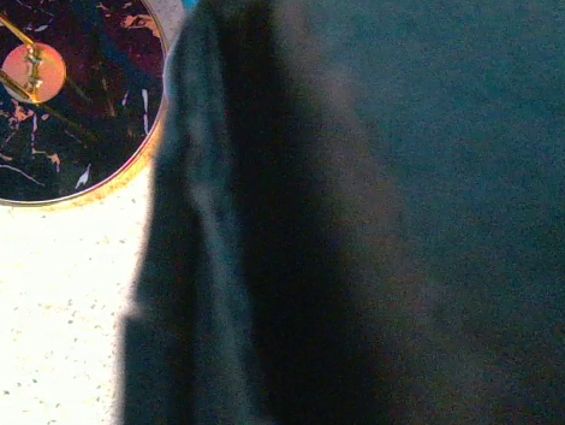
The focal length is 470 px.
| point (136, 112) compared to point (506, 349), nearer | point (506, 349) |
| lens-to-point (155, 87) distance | 27 centimeters |
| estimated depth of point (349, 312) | 18 centimeters |
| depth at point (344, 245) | 19 centimeters |
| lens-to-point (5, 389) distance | 27 centimeters |
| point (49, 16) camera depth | 28 centimeters |
